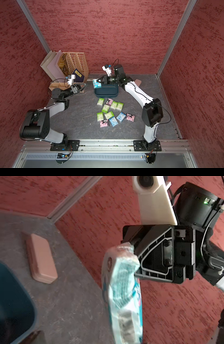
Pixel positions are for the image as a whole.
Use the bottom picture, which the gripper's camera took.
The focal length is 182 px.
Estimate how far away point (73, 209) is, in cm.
90.3
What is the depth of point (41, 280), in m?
0.523
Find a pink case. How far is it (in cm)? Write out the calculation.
Position in the image: (41, 261)
Edges: (33, 233), (47, 282)
Apparent size = sqrt((47 - 33)^2 + (282 - 233)^2) = 51 px
Real size ≈ 16.3 cm
Depth = focal length * real size / apparent size = 182 * 16.3 / 51 = 58.2 cm
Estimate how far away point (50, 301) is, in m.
0.510
